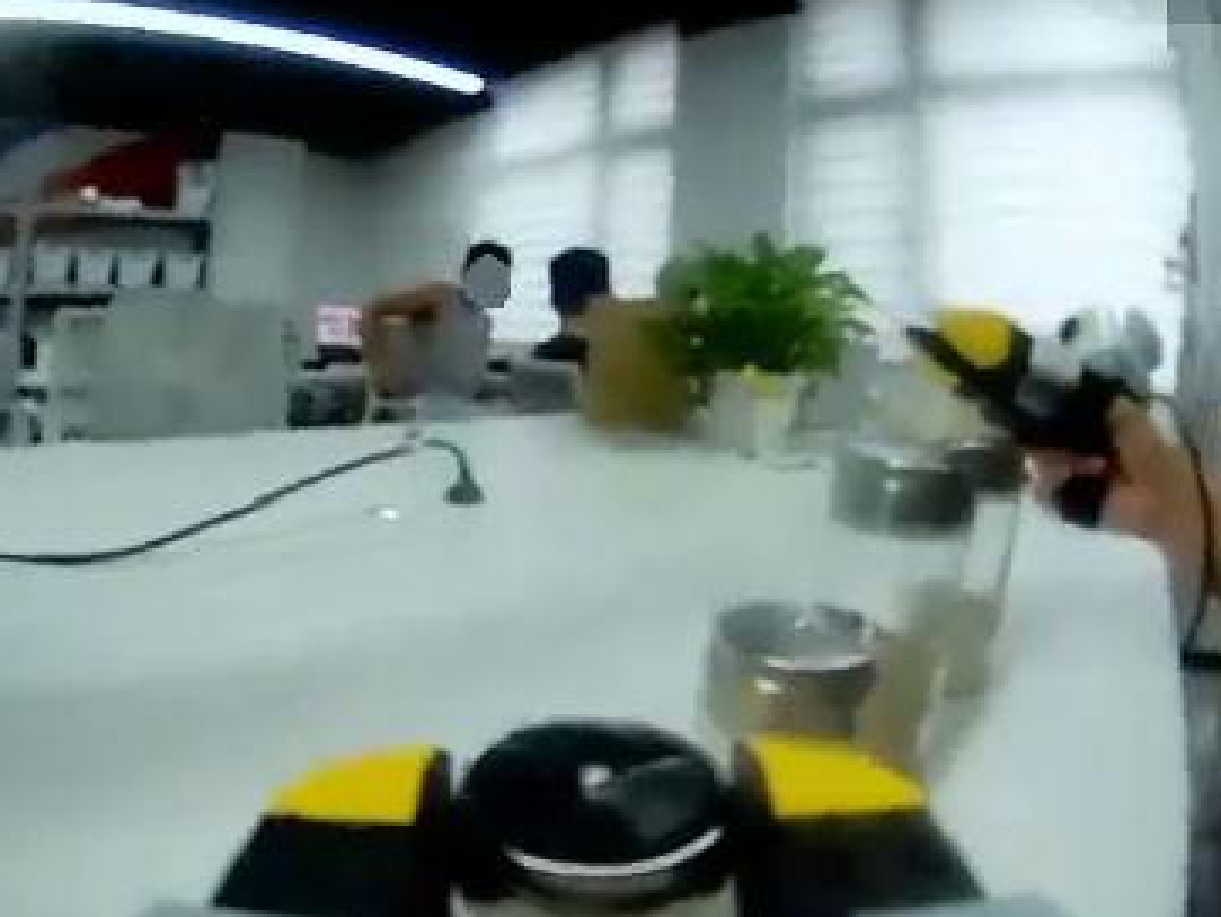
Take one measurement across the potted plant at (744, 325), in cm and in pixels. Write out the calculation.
Real size ≈ 32.4 cm
Edge pixels: (665, 268), (813, 375)
Size in pixels = √((813 − 665)² + (375 − 268)²) = 183 px
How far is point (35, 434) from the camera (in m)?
1.997
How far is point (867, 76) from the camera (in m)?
2.561
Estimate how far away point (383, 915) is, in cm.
6.6
